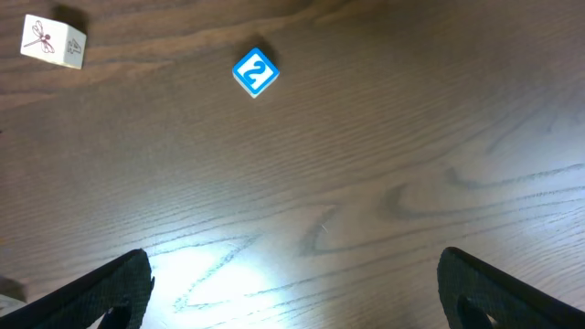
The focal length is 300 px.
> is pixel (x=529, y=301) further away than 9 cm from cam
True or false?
False.
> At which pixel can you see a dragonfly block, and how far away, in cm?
(x=53, y=41), 23.0 cm
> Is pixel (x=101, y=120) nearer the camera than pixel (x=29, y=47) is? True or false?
False.
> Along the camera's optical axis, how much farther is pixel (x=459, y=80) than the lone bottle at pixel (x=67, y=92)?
I can't tell, because I don't see any lone bottle.
